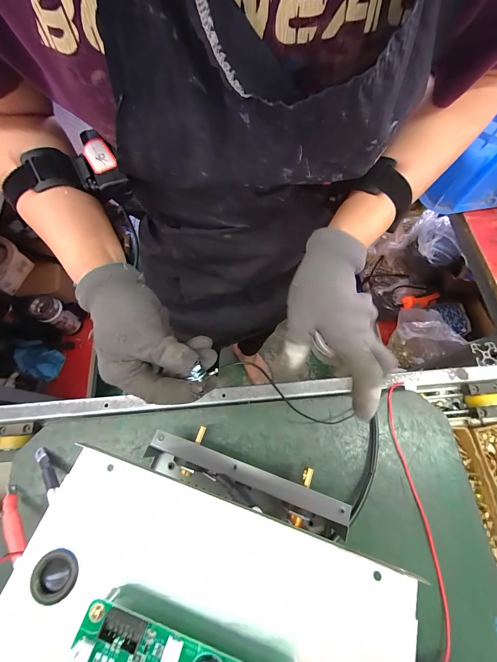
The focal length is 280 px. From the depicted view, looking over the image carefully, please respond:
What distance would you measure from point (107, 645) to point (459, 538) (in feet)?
1.315

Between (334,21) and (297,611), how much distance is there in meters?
0.328

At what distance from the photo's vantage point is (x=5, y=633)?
15.3cm

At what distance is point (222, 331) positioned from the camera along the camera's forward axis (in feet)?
2.020

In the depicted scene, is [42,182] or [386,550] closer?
[42,182]

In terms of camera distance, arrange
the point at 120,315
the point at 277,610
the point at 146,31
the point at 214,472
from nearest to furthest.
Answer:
the point at 146,31, the point at 277,610, the point at 120,315, the point at 214,472

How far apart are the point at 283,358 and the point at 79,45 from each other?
1136 mm

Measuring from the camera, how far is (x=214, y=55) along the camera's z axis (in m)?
0.137

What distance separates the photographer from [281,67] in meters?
0.156

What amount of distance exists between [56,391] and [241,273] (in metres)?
0.817

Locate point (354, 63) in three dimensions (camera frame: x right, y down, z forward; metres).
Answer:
(0.061, -0.155, 0.161)

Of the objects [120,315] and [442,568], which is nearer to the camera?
[120,315]

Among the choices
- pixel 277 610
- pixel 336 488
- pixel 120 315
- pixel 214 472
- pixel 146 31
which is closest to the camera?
pixel 146 31

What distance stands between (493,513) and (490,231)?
1.592ft

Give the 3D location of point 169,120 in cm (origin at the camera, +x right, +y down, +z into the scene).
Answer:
(-5.2, -13.7, 18.1)

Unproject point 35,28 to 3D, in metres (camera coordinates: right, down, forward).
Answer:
(-0.117, -0.167, 0.153)

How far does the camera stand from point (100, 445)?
0.368m

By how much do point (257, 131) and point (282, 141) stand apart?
0.73 inches

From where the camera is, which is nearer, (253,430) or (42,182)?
(42,182)

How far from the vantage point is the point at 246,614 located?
16.3 centimetres

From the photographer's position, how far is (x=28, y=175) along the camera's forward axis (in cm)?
24.6

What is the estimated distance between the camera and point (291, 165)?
0.692 feet

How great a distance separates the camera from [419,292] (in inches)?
35.02
